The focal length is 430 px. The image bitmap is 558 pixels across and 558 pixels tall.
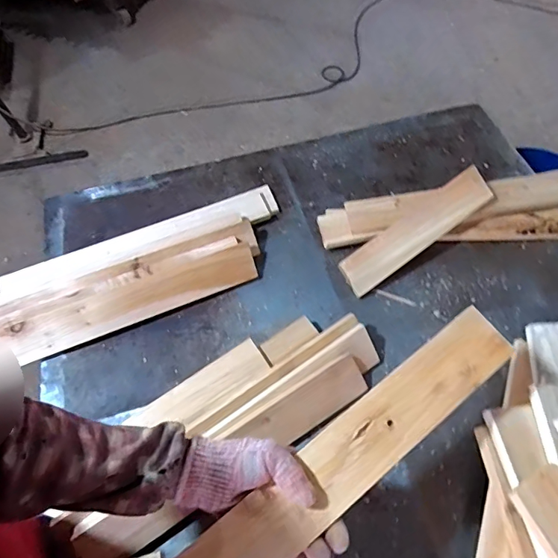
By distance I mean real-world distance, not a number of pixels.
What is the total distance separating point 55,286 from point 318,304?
0.453 metres

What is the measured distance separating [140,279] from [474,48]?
1.944m

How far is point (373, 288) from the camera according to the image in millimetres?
763

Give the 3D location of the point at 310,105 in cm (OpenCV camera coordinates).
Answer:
(14.2, -79.0, 193.8)

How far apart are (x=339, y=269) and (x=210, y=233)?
9.54 inches

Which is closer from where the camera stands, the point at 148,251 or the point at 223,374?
the point at 223,374

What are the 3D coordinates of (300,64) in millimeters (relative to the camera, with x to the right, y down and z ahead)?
(101, -1012, 1998)

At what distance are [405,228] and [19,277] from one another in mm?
687

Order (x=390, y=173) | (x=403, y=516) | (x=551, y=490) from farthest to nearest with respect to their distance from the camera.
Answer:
(x=390, y=173)
(x=403, y=516)
(x=551, y=490)

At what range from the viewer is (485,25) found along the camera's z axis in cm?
204.5

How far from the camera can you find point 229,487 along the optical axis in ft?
1.410

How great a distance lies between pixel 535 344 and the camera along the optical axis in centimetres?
63.1

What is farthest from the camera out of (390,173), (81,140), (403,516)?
(81,140)

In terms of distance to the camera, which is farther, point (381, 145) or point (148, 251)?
point (381, 145)

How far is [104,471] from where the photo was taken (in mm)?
385

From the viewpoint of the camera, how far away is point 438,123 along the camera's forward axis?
0.956 metres

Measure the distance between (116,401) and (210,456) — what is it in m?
0.317

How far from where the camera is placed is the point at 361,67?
1948 mm

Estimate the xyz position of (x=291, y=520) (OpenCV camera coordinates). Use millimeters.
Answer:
(12, 230, 430)

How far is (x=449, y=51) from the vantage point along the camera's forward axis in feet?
6.224

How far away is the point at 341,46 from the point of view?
6.577ft

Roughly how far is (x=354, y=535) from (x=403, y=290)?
1.260 feet

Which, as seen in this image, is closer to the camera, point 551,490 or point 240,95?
point 551,490
